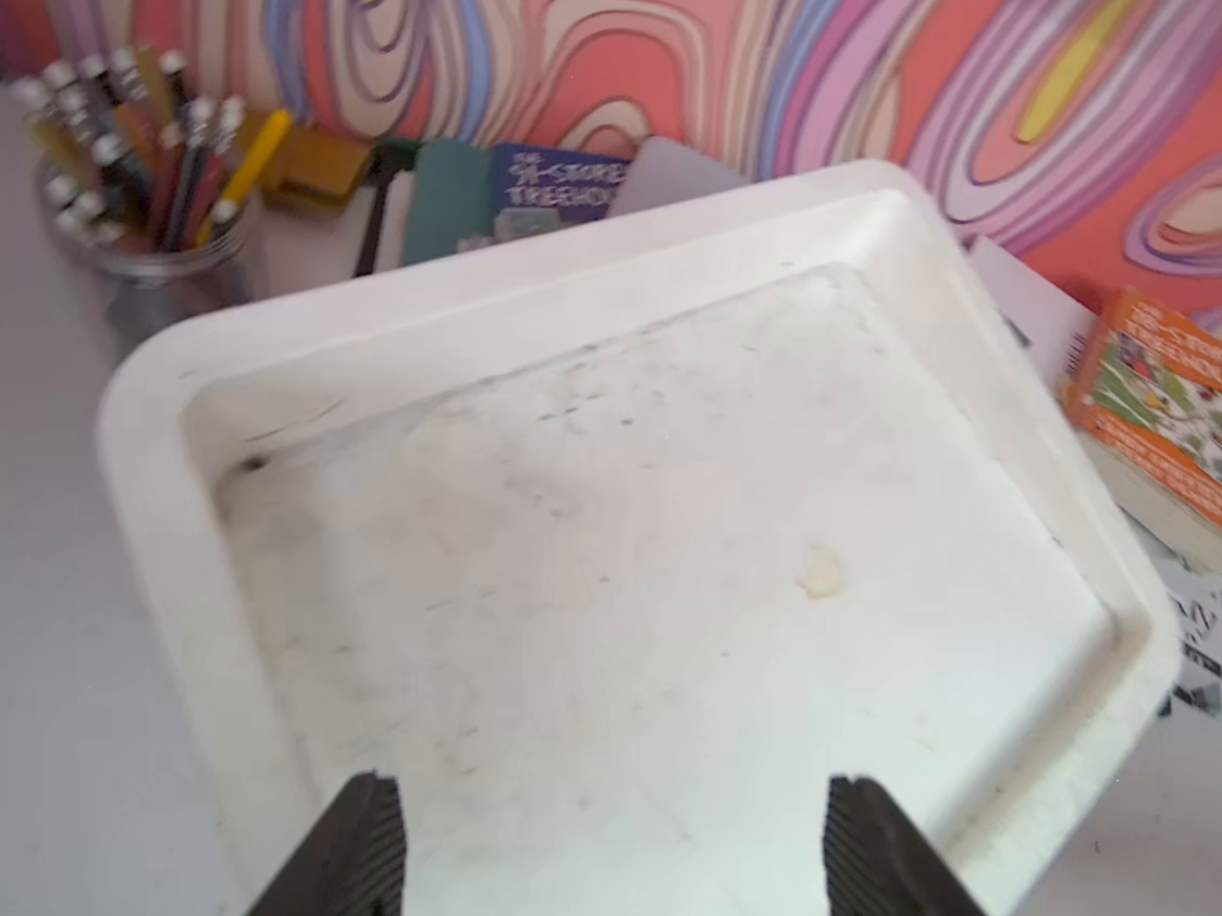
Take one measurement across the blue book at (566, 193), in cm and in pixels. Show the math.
Actual size ≈ 9.1 cm
Endpoints: (493, 193), (616, 193)
Apparent size = 616 - 493 = 123 px
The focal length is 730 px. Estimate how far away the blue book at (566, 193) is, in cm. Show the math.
Depth = focal length · actual size / apparent size = 730 · 9.1 / 123 = 54.0 cm
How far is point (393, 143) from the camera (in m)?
0.556
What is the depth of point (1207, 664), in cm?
53.2
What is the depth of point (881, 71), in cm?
52.3
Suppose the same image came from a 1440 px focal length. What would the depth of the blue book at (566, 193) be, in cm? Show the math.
Depth = focal length · actual size / apparent size = 1440 · 9.1 / 123 = 106.5 cm
